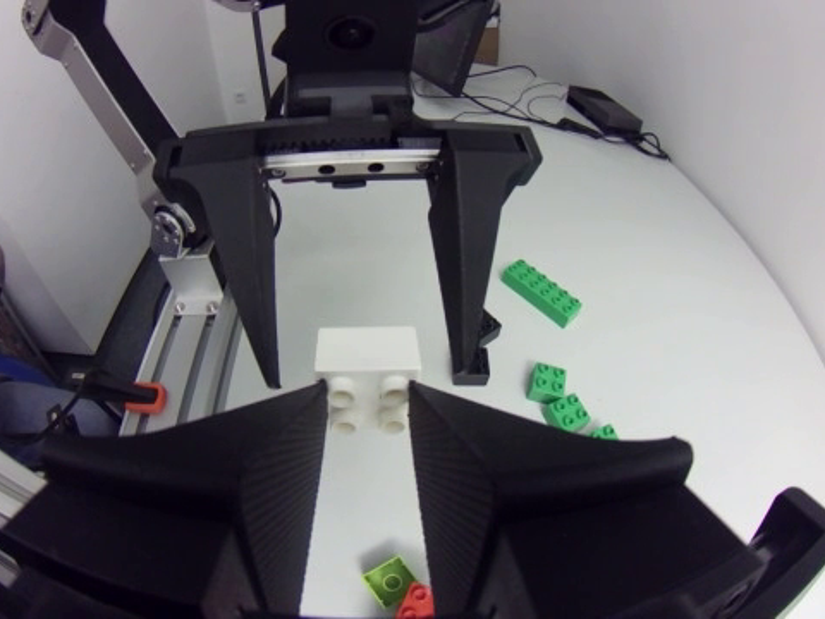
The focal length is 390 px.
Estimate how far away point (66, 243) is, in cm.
106.0
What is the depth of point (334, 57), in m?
0.123
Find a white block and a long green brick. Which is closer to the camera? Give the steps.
White block: at (366, 355), depth ≈ 11.6 cm
Long green brick: at (523, 277), depth ≈ 41.7 cm
Comparison: 11.6 < 41.7
Closer: white block
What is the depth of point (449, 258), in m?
0.137
